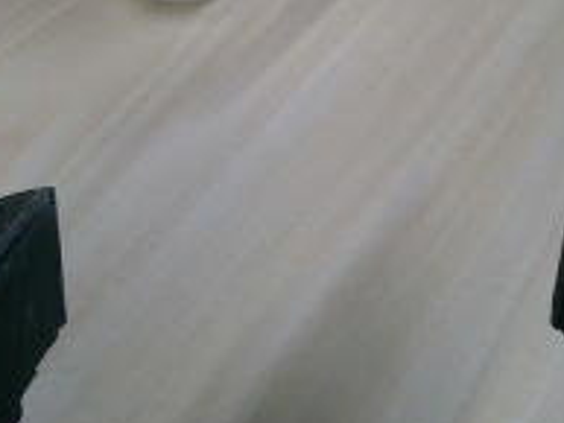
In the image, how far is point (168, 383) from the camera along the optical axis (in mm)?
148

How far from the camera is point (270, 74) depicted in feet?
0.632

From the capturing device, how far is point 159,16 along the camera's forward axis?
0.652 feet

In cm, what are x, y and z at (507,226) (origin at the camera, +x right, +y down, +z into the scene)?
(6.1, 0.4, 17.6)

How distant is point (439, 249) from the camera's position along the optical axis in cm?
17.1

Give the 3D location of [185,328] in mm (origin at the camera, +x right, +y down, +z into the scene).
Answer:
(-24, 28, 154)

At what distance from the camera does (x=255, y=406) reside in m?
0.148

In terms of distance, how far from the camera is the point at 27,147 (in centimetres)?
17.2

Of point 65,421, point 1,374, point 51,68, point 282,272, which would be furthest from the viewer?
point 51,68

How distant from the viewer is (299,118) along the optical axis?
0.611 ft

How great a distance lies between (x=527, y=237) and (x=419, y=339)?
0.144ft

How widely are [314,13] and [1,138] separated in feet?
0.344

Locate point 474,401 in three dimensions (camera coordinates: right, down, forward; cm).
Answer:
(4.5, 4.5, 15.4)

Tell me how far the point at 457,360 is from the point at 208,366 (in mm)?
60

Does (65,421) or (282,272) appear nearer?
(65,421)

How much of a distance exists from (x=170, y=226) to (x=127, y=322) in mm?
28

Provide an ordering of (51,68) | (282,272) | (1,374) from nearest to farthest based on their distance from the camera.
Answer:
(1,374), (282,272), (51,68)

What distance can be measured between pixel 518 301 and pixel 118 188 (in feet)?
0.357

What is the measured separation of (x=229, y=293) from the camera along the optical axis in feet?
0.524

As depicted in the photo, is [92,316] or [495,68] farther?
[495,68]

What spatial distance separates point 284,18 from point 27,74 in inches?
3.23

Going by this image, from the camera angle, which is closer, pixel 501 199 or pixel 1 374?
pixel 1 374

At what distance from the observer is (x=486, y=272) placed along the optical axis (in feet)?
0.555
